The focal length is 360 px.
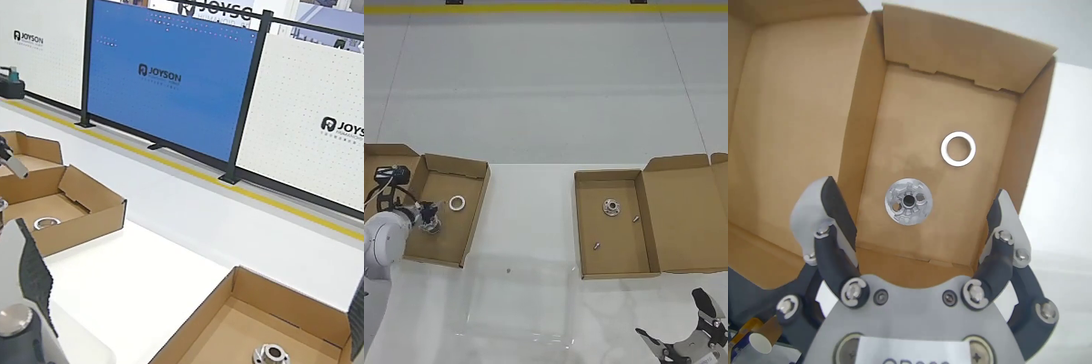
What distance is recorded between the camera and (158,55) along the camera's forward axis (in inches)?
68.63

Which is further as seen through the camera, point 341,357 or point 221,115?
point 221,115

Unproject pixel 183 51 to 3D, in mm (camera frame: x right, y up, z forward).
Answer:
(-3, 602, 1668)

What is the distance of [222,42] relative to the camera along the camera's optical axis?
1555 mm

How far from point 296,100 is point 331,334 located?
1.129 meters

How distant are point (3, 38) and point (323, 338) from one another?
8.044ft

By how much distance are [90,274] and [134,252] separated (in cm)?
9.8

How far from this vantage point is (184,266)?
67.1 centimetres

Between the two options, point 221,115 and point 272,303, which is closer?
point 272,303

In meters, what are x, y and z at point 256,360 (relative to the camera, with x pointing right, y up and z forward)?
(0.098, -0.240, 0.477)

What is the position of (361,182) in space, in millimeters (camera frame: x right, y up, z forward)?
(734, -7, 1415)

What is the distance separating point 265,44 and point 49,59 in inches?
50.88

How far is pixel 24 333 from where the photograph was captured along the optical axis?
8.2cm

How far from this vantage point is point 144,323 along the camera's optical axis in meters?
0.537

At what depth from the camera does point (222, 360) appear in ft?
1.584

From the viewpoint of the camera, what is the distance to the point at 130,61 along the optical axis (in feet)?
6.017

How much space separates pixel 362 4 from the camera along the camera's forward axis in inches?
200.07

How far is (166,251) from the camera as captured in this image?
0.708 meters

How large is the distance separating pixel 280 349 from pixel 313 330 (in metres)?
0.075

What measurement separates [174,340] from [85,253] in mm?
294

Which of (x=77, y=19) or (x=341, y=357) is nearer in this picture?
(x=341, y=357)
